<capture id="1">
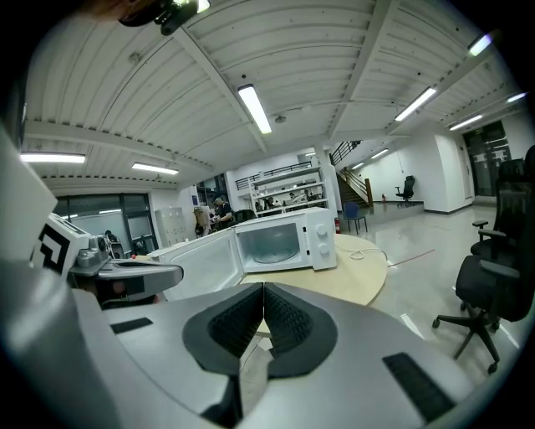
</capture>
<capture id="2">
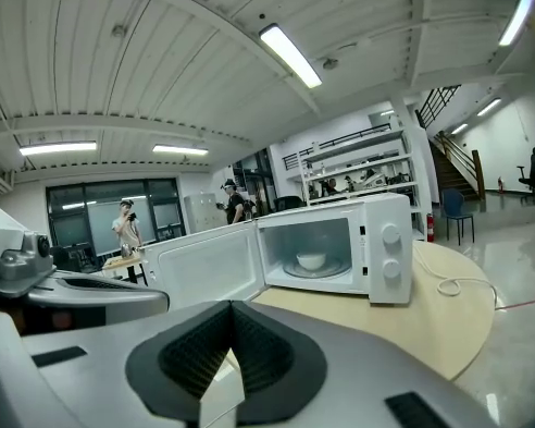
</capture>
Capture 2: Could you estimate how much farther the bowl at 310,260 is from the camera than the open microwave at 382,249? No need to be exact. 0.2 m
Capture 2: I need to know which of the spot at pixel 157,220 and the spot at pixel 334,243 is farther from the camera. The spot at pixel 157,220
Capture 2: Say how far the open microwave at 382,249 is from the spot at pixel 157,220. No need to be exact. 5.0 m
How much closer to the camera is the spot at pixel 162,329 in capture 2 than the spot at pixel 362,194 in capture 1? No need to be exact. 4.4 m
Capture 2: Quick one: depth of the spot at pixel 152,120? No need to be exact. 2.1 m
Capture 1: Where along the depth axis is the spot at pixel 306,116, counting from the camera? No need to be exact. 2.3 m
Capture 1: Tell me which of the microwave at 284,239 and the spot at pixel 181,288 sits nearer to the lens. The spot at pixel 181,288
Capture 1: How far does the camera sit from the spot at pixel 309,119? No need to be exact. 2.4 m
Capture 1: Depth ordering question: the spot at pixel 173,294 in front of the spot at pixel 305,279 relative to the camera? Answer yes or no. Yes
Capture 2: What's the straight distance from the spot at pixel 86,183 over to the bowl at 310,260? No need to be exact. 4.9 m
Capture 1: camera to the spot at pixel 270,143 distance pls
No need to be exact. 3.3 m
